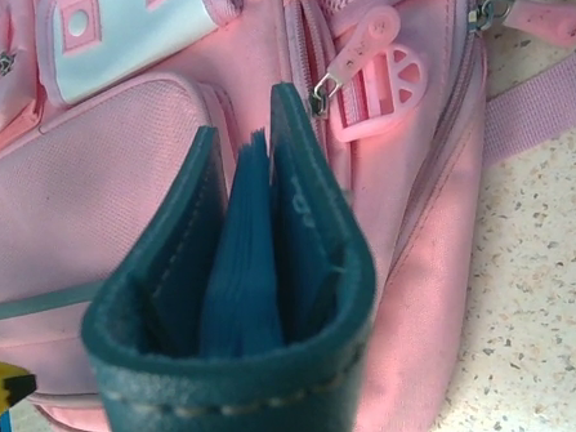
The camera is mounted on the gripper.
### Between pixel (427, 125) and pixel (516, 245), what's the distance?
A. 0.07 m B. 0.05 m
A. 0.07 m

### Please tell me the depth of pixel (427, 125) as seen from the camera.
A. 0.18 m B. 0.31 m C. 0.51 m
A. 0.18 m

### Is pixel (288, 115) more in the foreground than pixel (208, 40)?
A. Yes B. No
A. Yes

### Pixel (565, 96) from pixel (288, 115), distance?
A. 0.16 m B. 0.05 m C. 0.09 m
A. 0.16 m

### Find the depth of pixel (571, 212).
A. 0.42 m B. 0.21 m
B. 0.21 m

